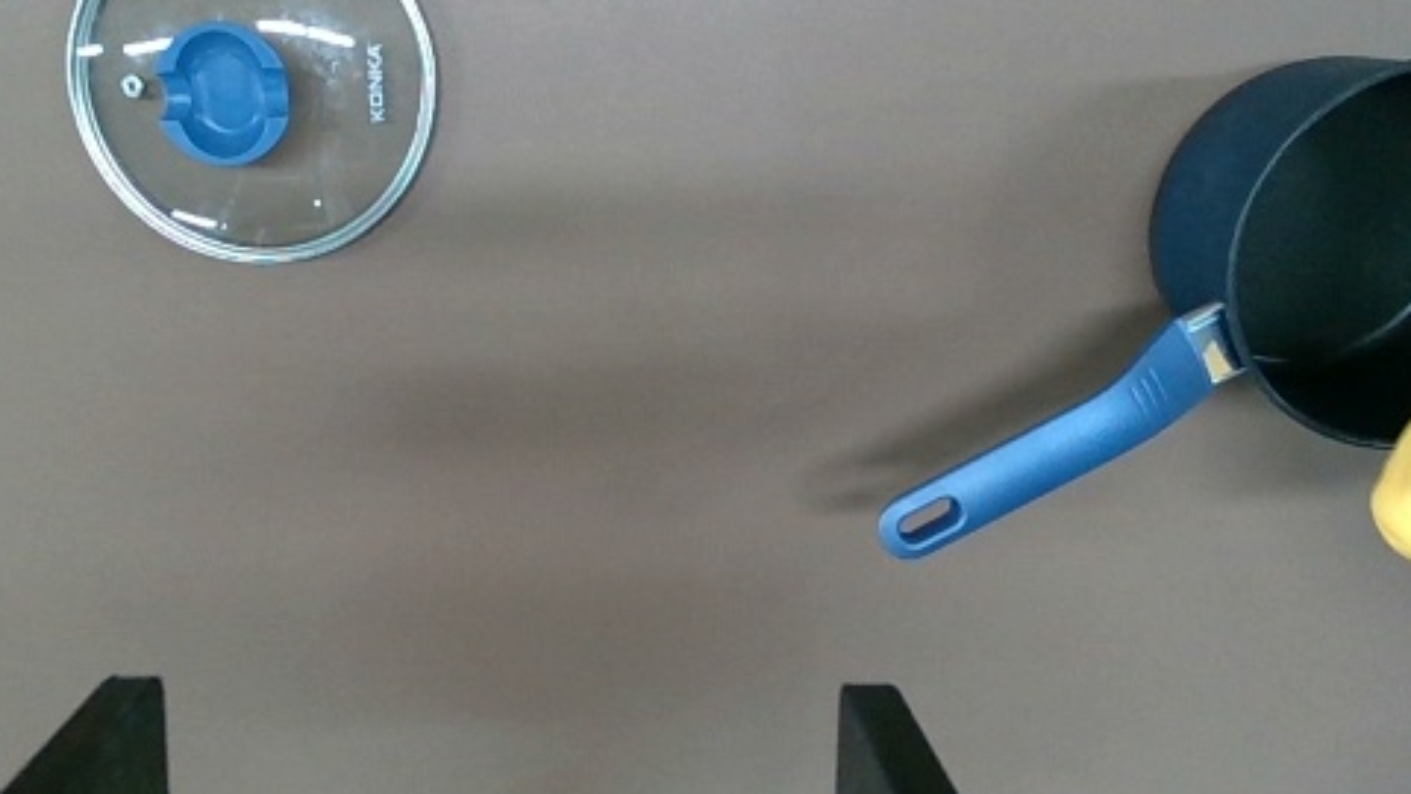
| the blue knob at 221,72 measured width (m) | 0.05 |
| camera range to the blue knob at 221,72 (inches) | 19 |
